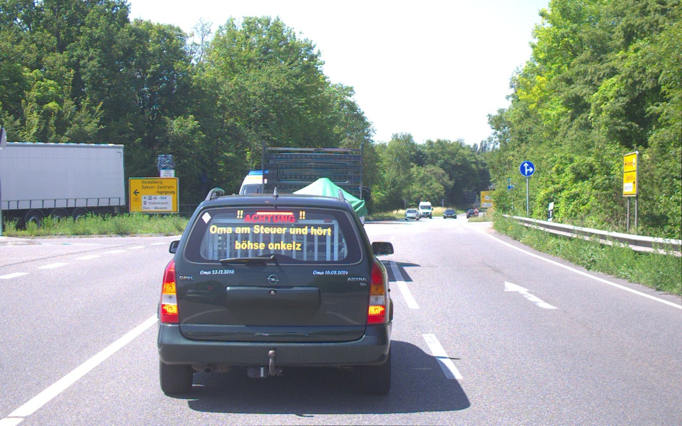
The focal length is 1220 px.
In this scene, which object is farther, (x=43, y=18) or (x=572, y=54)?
(x=43, y=18)

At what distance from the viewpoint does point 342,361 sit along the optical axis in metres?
7.98

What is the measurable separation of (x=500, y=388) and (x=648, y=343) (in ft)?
11.6

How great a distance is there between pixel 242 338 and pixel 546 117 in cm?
6165

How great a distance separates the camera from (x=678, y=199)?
2917 cm

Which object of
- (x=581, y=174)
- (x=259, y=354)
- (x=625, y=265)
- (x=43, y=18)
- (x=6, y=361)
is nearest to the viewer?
(x=259, y=354)

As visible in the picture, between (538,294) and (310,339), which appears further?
(538,294)

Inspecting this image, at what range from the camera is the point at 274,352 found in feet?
25.9

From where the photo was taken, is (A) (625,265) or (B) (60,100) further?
(B) (60,100)

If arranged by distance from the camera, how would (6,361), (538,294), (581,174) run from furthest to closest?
(581,174) > (538,294) > (6,361)

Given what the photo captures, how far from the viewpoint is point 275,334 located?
793 cm

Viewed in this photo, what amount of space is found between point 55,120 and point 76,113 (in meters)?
1.24

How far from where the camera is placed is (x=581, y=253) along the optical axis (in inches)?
1070

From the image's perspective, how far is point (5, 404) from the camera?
27.9 ft

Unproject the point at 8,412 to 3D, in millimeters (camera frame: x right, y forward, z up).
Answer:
(-2216, 8167, -1361)

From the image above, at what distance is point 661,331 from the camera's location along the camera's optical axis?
13235 mm

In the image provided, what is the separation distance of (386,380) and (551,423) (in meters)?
1.15

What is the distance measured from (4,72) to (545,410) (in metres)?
60.6

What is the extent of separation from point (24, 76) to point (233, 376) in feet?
198

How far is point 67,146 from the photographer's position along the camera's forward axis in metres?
54.1

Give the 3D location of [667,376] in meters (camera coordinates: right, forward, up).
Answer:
(2.68, 9.89, -1.35)

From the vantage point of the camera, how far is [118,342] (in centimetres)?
1171

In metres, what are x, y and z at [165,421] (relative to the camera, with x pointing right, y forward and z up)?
(-1.11, 7.82, -1.36)
